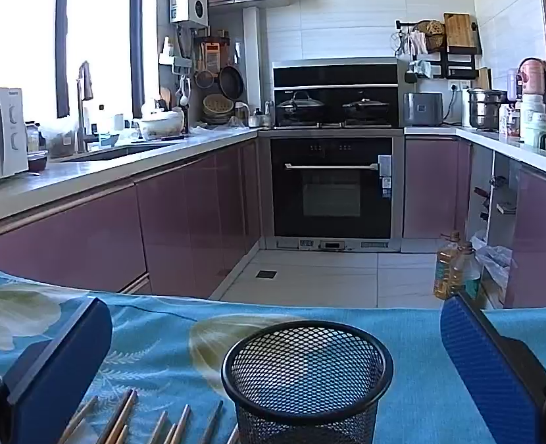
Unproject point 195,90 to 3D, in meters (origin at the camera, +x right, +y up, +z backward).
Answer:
(-0.552, 0.929, -2.731)

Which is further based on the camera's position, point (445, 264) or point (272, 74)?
point (272, 74)

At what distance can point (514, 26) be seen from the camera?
1732mm

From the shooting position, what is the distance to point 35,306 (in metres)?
0.430

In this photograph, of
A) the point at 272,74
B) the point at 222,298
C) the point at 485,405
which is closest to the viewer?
the point at 485,405

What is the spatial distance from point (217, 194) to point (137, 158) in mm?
721

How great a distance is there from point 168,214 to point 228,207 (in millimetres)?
673

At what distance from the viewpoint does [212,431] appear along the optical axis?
0.269 m

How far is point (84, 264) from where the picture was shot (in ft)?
3.214

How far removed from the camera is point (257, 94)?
290.2 centimetres

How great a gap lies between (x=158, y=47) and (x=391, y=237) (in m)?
1.899

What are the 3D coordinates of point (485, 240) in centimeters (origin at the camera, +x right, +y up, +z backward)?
(98.0, -10.1, -169.1)

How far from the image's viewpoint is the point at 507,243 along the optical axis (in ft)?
5.073

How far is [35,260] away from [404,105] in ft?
7.684

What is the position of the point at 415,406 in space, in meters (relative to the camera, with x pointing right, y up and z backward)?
(0.109, -0.145, -0.276)

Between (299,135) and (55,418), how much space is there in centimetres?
244.2

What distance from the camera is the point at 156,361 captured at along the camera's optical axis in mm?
353

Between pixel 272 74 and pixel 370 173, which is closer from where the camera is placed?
pixel 370 173

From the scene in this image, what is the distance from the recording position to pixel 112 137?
180.7 centimetres

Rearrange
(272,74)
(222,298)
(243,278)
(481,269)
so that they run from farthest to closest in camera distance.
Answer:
(272,74) → (243,278) → (222,298) → (481,269)

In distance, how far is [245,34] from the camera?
281.0cm

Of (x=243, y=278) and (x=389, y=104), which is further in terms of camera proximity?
(x=389, y=104)

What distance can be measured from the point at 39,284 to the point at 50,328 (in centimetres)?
11.2
